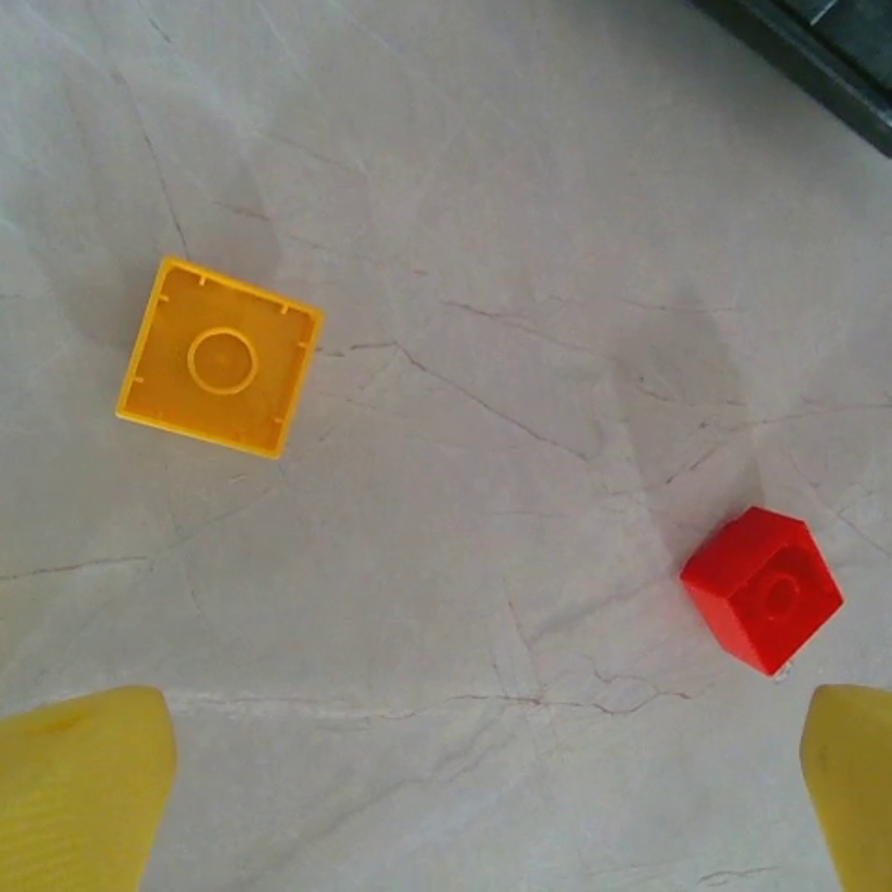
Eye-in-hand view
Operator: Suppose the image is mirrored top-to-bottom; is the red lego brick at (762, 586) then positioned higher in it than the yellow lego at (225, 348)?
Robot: yes
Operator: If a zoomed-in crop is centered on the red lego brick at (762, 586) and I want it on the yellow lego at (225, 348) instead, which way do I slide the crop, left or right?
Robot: left
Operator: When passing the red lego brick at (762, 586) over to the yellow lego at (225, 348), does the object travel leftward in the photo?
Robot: yes
